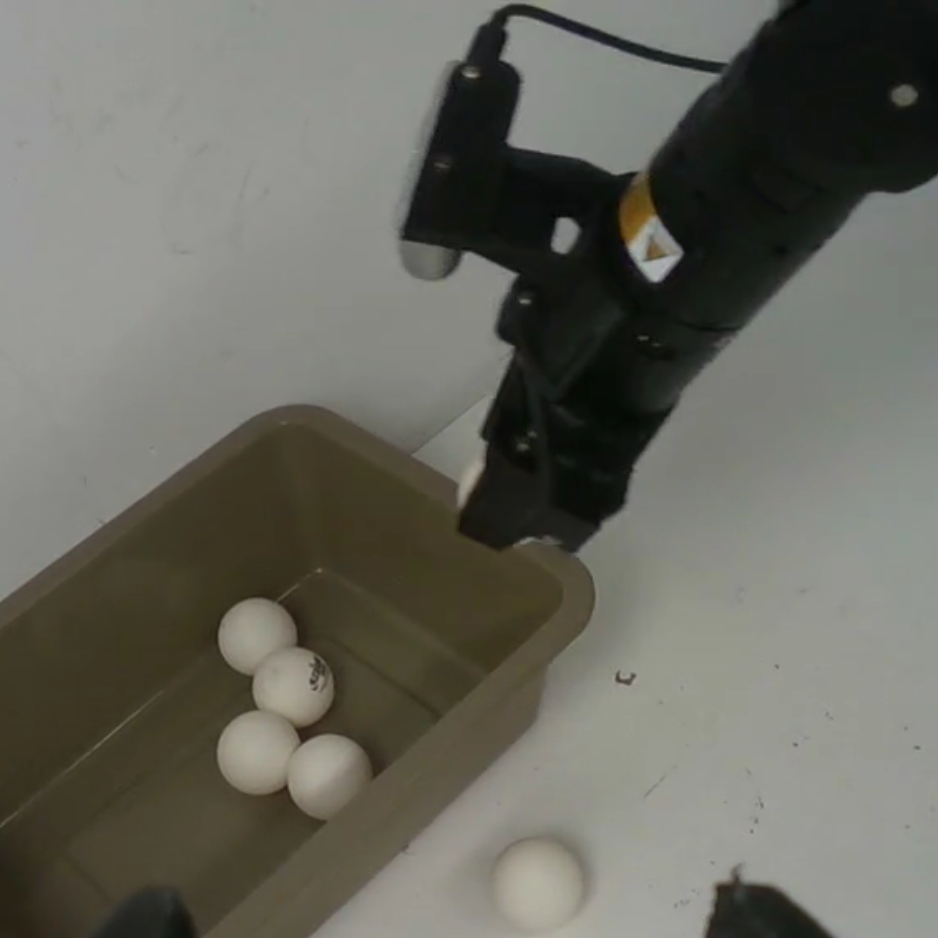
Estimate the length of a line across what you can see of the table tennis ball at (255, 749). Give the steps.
Physical size ≈ 3.8 cm
Endpoints: (242, 790), (268, 713)
Apparent size = √((268 − 242)² + (790 − 713)²) = 81 px
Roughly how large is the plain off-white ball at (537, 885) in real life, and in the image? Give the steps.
Physical size ≈ 3.9 cm
Endpoints: (492, 885), (585, 885)
Apparent size = 585 − 492 = 93 px
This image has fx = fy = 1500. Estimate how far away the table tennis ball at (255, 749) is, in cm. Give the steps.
Distance from the camera = focal length × physical size / apparent size = 1500 × 3.8 / 81 = 70.4 cm
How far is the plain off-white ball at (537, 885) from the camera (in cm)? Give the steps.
Distance from the camera = focal length × physical size / apparent size = 1500 × 3.9 / 93 = 62.9 cm
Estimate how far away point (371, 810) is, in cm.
59.8
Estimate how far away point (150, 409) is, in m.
0.718
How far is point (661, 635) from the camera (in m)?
0.745
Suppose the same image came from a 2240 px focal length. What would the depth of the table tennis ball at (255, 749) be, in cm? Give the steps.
Distance from the camera = focal length × physical size / apparent size = 2240 × 3.8 / 81 = 105.1 cm
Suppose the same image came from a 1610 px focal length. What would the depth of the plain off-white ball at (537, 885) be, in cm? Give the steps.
Distance from the camera = focal length × physical size / apparent size = 1610 × 3.9 / 93 = 67.5 cm
